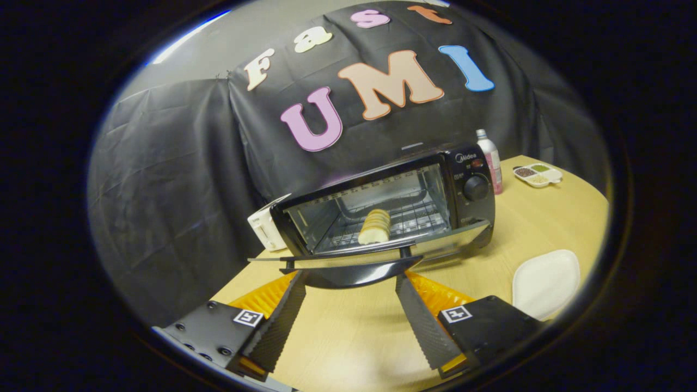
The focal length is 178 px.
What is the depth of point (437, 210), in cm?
32.8
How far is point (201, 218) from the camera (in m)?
0.610
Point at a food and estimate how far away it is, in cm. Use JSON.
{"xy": [375, 227], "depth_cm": 28.3}
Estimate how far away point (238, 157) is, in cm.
83.0
